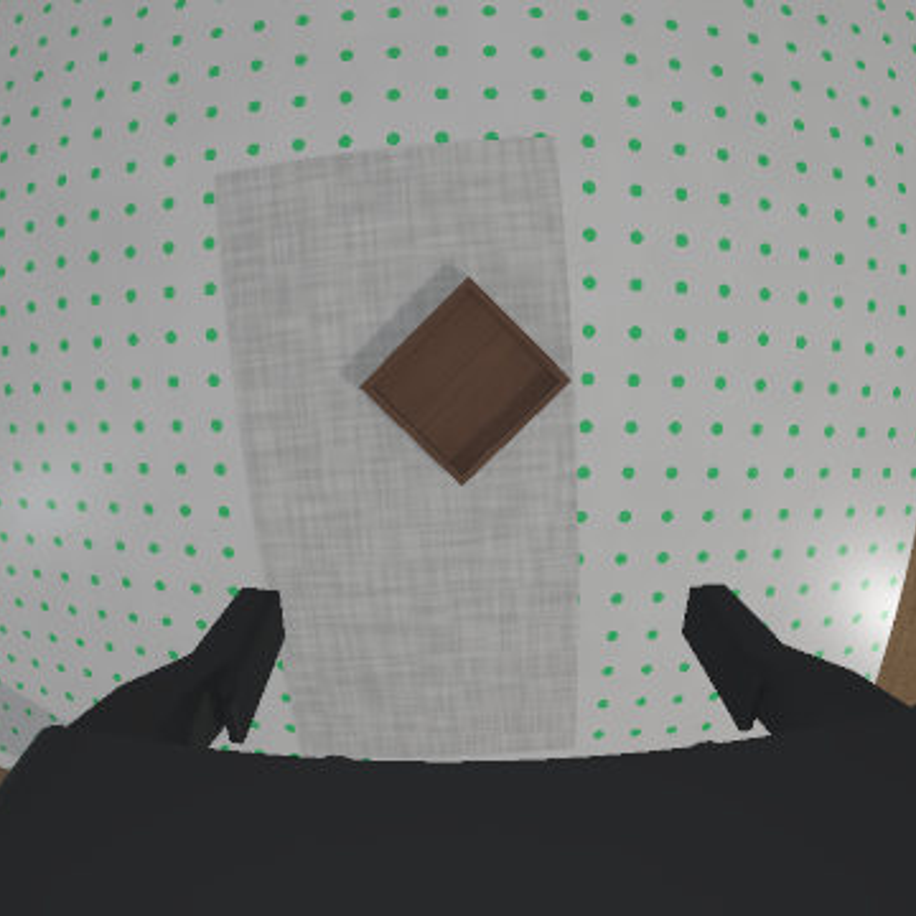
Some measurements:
- L/R offset from the gripper to the spot at <72, 314>: left 26.4 cm
- the tray at <464, 382> along-axis offset from fingertips: 28.4 cm
- up-down alignment to the spot at <72, 314>, tool frame: up 4.0 cm
- lateral correction for the spot at <240, 421>: left 13.7 cm
